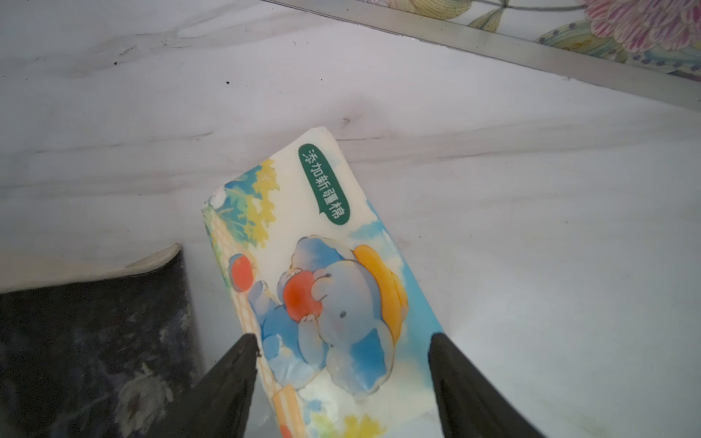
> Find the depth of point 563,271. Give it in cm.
Maybe 14.9 centimetres.
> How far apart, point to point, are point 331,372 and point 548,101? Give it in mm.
That's roughly 204 millimetres.
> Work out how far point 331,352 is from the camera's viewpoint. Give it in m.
Approximately 0.106 metres.
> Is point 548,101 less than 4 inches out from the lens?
no
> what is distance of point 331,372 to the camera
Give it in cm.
The depth is 10.6 centimetres.
